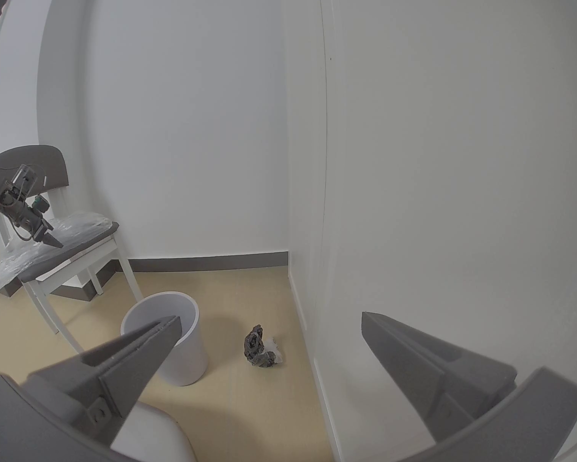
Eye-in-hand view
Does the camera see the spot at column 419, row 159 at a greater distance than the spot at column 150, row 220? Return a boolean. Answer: False
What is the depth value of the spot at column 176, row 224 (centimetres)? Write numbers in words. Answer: Ninety-one centimetres.
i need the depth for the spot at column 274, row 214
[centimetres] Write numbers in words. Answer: Ninety-eight centimetres.
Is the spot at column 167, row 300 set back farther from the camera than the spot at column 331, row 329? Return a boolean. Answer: True
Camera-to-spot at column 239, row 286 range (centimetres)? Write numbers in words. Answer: Ninety-five centimetres.
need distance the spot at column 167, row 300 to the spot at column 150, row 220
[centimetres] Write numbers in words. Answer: Fifty-five centimetres.
